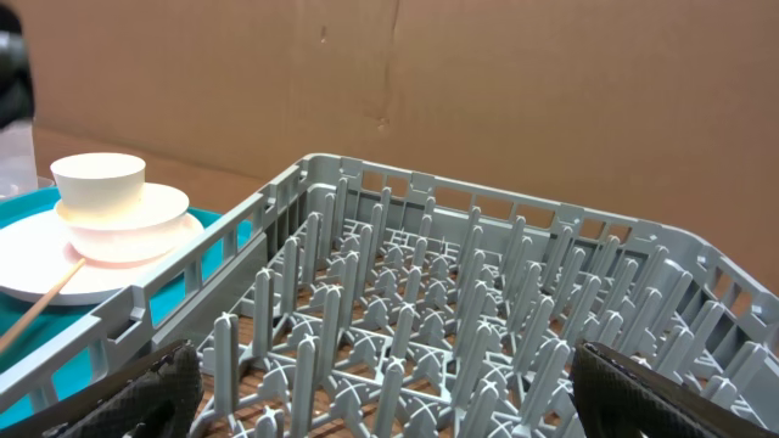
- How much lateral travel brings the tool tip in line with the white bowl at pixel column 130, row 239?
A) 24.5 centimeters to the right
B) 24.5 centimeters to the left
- B
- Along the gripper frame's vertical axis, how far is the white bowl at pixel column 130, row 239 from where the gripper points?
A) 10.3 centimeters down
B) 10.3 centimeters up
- A
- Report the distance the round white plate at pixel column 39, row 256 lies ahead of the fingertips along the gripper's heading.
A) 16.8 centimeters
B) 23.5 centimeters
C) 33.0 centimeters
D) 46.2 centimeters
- B
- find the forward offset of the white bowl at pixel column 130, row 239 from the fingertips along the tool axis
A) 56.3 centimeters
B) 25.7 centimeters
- B
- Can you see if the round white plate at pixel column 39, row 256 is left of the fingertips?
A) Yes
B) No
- A
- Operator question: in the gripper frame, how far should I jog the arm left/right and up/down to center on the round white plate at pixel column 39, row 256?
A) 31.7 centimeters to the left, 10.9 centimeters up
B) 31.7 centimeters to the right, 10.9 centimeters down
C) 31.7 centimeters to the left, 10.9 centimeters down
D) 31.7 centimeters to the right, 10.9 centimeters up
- C
